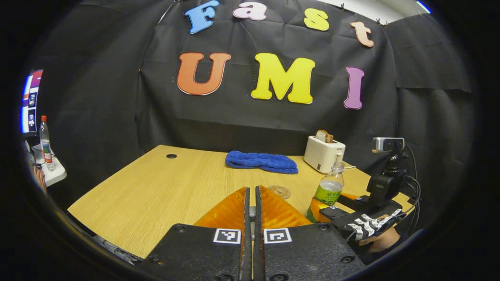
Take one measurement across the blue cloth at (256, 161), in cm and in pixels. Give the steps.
Actual size ~ 31.5 cm
Opposite edges: (225, 158), (297, 165)
Size in the image = sqrt((297 - 225)**2 + (165 - 158)**2) = 72 px
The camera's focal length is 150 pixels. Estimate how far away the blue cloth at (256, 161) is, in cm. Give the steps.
Distance = focal length * actual size / size in the image = 150 * 31.5 / 72 = 65.6 cm
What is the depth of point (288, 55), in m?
0.751
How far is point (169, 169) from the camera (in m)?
0.503
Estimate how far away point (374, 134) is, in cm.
76.6
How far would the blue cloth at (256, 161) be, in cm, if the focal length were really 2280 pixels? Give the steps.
Distance = focal length * actual size / size in the image = 2280 * 31.5 / 72 = 997.5 cm
